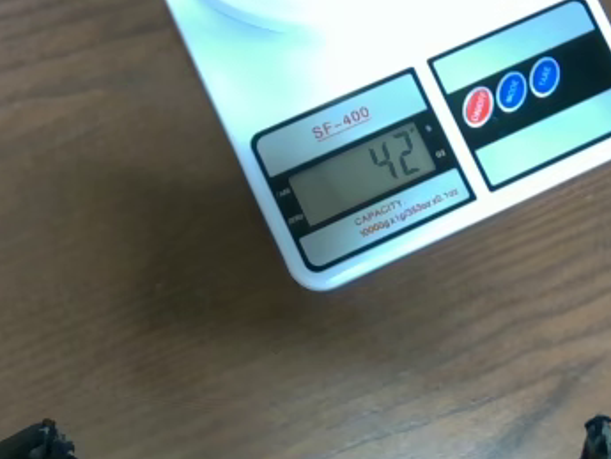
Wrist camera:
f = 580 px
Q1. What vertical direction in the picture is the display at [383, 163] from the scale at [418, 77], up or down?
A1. Down.

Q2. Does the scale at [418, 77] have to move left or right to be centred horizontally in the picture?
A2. Left.

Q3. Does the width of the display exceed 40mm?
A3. No.

